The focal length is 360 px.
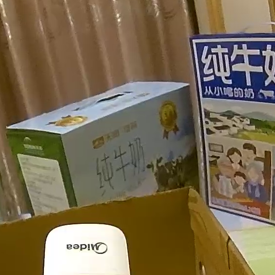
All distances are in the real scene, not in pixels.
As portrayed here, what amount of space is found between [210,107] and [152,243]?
0.236 meters

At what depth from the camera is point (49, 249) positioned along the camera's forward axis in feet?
0.503

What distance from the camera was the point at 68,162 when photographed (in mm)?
416

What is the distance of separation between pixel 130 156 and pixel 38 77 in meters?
1.043

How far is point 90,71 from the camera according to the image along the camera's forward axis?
1.394 m

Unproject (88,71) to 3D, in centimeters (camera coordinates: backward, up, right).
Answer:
(-139.0, 25.8, -18.4)

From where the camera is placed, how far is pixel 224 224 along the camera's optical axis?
1.805ft

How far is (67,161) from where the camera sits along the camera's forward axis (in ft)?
1.364

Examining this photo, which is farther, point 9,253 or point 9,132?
point 9,132

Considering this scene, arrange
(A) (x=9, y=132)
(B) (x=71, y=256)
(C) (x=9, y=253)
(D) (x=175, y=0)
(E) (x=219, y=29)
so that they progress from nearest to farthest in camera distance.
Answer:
(B) (x=71, y=256), (C) (x=9, y=253), (A) (x=9, y=132), (E) (x=219, y=29), (D) (x=175, y=0)

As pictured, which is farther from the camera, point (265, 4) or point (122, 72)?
point (122, 72)

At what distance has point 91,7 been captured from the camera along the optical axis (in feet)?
4.422

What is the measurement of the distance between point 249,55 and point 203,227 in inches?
9.98

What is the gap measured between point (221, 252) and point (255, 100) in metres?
0.260

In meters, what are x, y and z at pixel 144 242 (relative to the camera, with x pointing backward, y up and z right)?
(-0.402, -0.118, 0.008)

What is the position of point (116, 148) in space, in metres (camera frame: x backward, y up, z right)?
(-0.473, -0.014, -0.027)

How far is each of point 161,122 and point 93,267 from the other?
0.410 meters

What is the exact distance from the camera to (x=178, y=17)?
1346mm

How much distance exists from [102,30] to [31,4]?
1.054 feet

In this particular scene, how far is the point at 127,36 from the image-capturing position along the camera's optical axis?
1.329 meters

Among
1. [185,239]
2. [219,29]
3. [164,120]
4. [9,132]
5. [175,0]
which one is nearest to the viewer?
[185,239]

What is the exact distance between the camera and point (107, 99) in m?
0.534

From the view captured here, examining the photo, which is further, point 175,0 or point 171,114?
point 175,0
